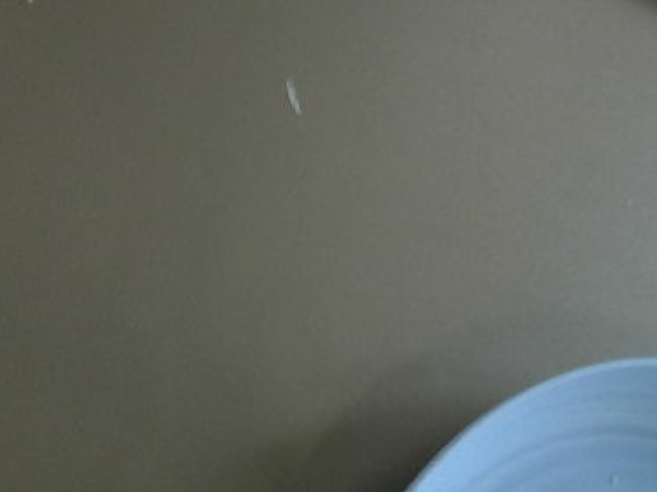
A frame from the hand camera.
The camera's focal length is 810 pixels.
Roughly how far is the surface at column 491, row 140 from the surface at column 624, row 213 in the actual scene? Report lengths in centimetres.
5.7cm
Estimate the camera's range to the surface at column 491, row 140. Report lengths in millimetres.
275mm
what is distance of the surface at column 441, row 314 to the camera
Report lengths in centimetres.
25.4cm
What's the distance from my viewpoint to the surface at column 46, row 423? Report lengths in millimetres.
211mm
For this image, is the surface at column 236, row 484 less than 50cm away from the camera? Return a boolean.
true
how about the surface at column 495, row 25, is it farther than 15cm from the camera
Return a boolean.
true
